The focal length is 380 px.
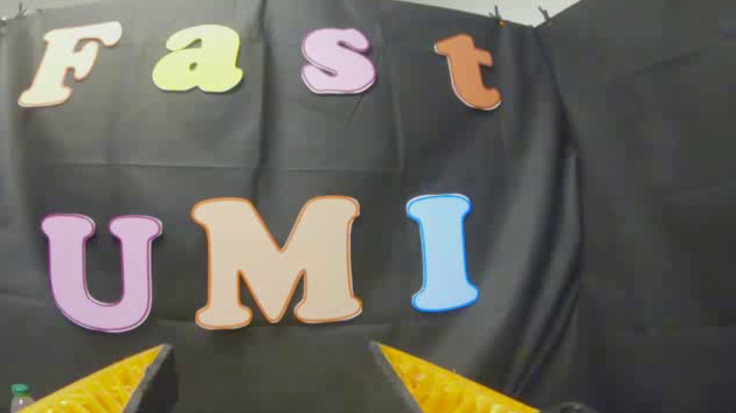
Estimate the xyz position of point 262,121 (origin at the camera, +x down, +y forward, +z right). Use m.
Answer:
(-0.204, 0.757, -0.215)

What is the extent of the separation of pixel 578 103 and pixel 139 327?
4.109 ft

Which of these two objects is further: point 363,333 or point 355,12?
point 355,12

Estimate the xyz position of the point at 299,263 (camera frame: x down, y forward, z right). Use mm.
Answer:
(126, 723, -129)

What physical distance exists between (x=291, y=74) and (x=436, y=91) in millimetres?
347

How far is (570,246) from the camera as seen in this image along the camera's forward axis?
86.6cm

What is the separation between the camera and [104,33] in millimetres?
706

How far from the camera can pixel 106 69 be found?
695 millimetres

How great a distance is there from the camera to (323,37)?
0.830m

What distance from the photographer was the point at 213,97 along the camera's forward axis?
0.743 meters

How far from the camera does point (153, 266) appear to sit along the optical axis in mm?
657

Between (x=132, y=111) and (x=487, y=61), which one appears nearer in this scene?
(x=132, y=111)

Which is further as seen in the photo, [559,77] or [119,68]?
[559,77]

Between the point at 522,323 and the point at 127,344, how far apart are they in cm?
86.9

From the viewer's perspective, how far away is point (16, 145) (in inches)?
23.77

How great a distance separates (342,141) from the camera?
0.795 metres

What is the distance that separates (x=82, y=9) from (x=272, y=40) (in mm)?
586

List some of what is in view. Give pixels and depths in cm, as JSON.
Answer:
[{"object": "small green-capped bottle", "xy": [21, 398], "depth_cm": 35.1}]
